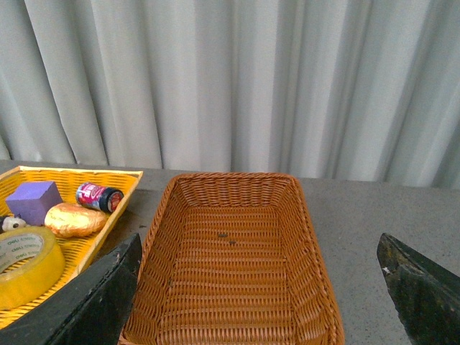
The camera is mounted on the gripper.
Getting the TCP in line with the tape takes 11 inches to the left and 10 inches down.
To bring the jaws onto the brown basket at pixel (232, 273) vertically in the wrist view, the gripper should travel 11 inches down.
